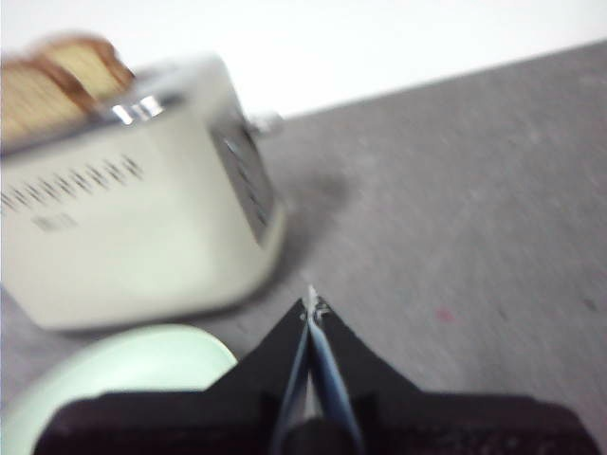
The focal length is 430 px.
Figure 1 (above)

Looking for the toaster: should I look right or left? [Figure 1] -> Left
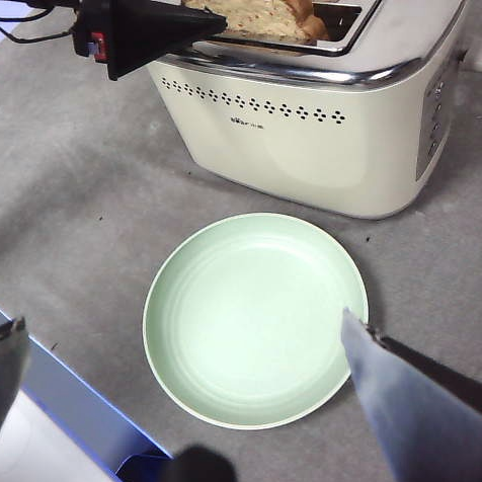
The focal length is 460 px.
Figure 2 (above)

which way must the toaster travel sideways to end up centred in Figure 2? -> Left
